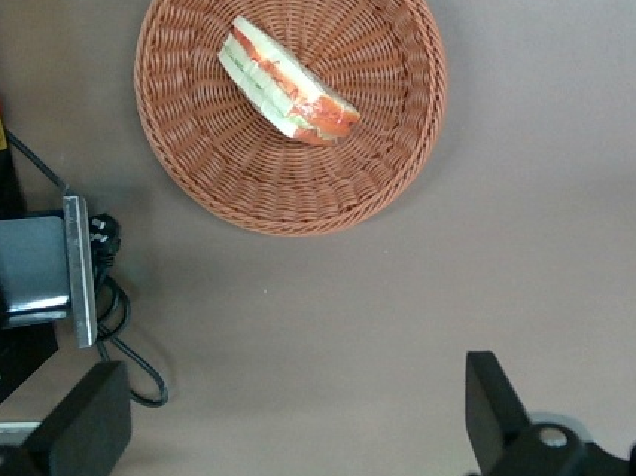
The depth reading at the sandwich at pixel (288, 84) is 49 cm.
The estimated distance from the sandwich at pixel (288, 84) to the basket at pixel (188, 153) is 15 cm.
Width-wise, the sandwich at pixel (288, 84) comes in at 5 cm.
